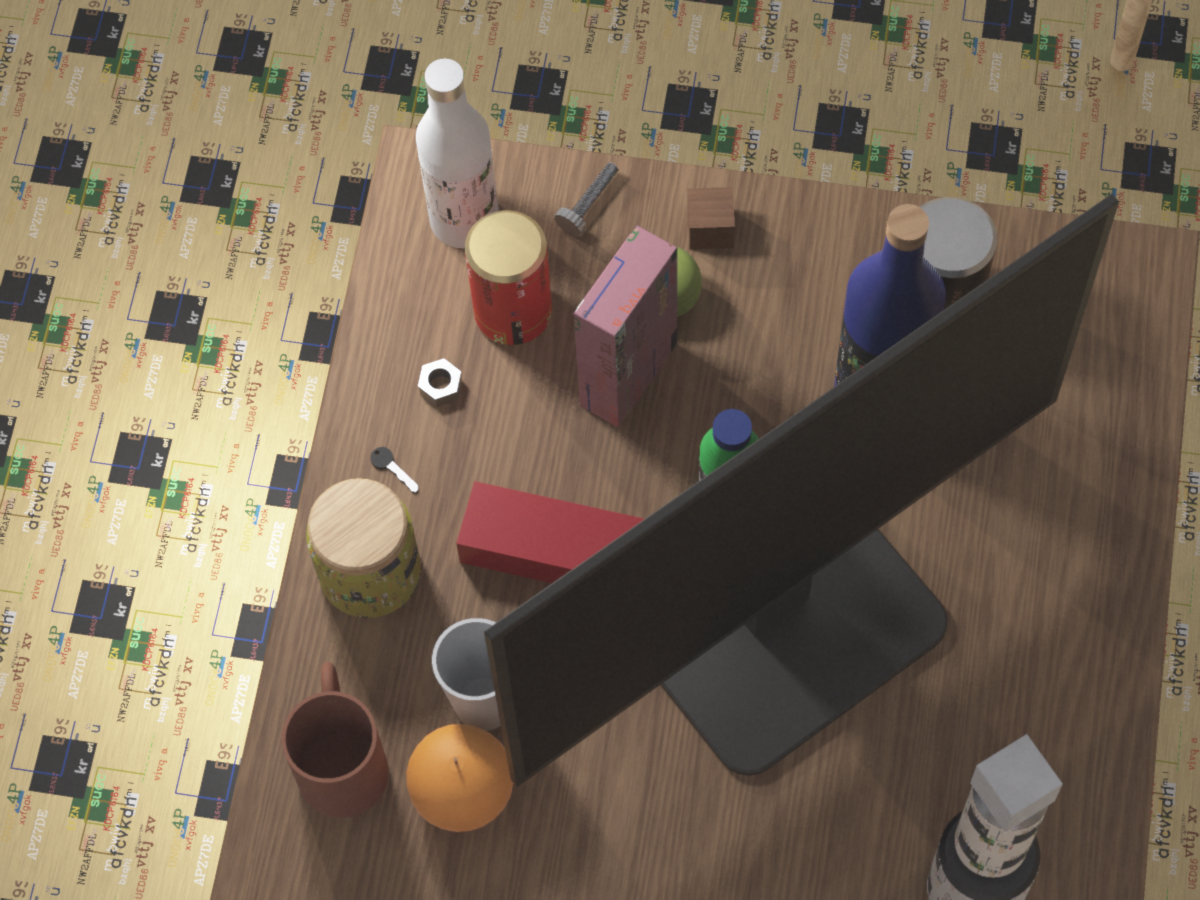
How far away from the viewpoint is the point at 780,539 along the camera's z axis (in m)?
1.948

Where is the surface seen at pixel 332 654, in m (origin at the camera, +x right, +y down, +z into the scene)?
(-0.214, 0.164, 2.163)

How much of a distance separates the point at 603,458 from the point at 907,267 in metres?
0.349

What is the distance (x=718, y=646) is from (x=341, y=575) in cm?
30.5

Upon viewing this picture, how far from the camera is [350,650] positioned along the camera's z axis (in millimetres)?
2164

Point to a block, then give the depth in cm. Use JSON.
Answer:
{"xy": [533, 532], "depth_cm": 215.6}

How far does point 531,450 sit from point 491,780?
0.311 m

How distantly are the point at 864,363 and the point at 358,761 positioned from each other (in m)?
0.506

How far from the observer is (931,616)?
215.4 cm

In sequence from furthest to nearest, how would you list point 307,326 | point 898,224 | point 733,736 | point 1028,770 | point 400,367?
1. point 307,326
2. point 400,367
3. point 733,736
4. point 898,224
5. point 1028,770

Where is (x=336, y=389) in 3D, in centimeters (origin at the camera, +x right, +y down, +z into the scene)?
(-22.0, -5.1, 225.8)

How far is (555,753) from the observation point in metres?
2.009

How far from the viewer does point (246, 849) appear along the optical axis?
2100mm

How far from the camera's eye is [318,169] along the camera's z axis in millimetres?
3166

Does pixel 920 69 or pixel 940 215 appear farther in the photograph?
pixel 920 69

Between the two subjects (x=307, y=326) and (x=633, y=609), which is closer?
(x=633, y=609)

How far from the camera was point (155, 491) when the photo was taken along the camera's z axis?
300.5 centimetres

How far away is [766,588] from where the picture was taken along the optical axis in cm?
202.3

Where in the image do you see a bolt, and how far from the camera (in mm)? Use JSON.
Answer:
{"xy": [576, 215], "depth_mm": 2288}
